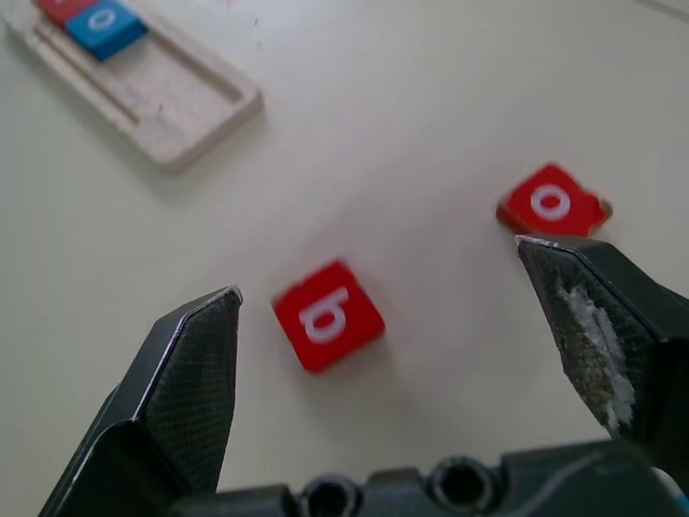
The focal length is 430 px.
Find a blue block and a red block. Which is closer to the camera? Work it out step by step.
Blue block: pixel (106, 27), depth ~ 21.3 cm
Red block: pixel (328, 318), depth ~ 14.3 cm
Depths: 14.3 < 21.3
Answer: red block
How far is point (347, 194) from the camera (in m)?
0.18
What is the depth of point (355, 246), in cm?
16.3
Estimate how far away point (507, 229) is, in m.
0.16
